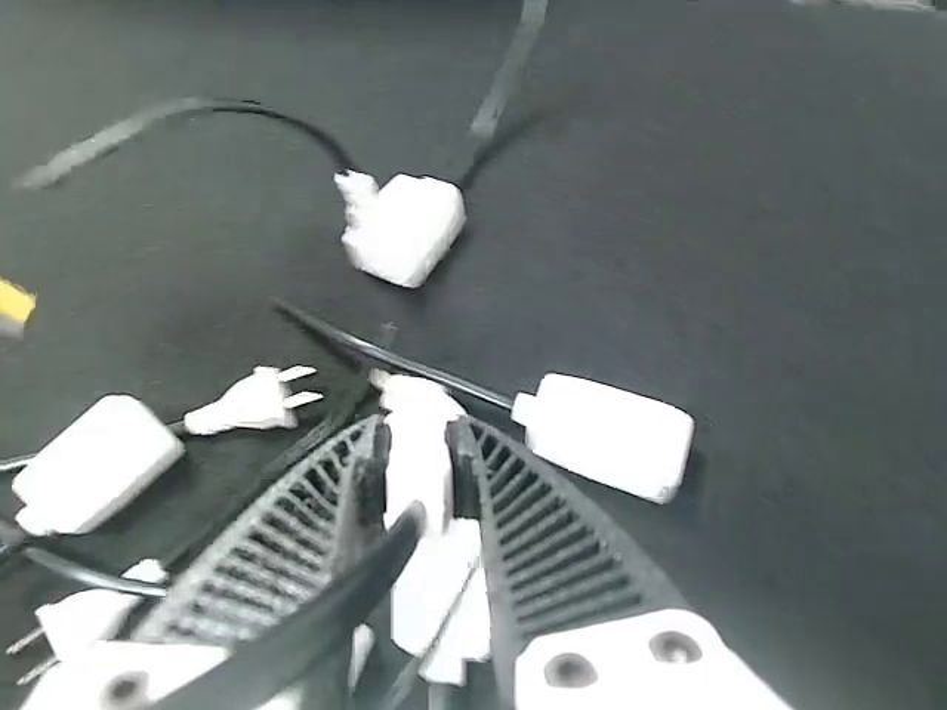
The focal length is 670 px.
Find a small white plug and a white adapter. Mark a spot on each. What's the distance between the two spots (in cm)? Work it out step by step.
Small white plug: at (258, 403), depth ≈ 26.6 cm
White adapter: at (406, 222), depth ≈ 29.0 cm
Difference across the image ≈ 9.4 cm
Depth difference = 29.0 - 26.6 = 2.4 cm
Distance = √(difference across the image² + depth difference²) = √(9.4² + 2.4²) = 9.7 cm
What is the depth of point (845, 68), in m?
0.34
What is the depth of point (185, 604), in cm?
8.4
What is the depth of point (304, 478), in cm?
11.1
